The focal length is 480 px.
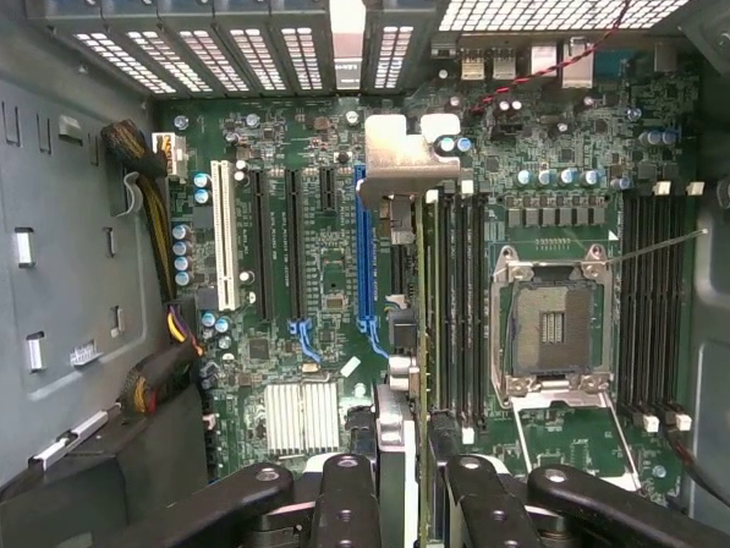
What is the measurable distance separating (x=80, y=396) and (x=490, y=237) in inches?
9.03

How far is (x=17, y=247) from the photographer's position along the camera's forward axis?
0.554 ft

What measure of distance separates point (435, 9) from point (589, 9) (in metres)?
0.096

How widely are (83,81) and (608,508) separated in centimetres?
24.7

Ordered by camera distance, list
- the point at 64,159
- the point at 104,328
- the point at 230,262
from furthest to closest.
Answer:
1. the point at 230,262
2. the point at 104,328
3. the point at 64,159

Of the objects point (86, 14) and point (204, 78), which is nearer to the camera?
point (86, 14)

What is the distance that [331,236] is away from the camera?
0.955ft

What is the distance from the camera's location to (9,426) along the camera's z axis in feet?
0.524

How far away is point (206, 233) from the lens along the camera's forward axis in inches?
11.34

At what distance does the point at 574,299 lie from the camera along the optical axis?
29.6 centimetres

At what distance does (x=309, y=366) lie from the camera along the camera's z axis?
0.295 m

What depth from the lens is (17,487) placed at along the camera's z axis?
15.8cm

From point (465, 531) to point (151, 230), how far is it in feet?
0.808

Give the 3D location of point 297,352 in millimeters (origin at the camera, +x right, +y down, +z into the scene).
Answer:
(-41, 49, 296)

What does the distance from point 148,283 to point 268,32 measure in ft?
0.502

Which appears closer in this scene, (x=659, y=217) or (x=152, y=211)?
(x=152, y=211)

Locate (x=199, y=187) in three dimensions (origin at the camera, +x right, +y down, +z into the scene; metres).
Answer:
(-0.096, -0.050, 0.281)

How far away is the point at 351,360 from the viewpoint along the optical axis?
297mm

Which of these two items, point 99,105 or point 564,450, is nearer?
point 99,105

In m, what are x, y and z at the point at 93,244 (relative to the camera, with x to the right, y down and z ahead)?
(-0.123, -0.013, 0.217)

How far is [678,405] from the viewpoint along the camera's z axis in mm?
300

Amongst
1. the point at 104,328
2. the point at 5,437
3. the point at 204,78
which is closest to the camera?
the point at 5,437

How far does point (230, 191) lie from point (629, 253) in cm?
23.0
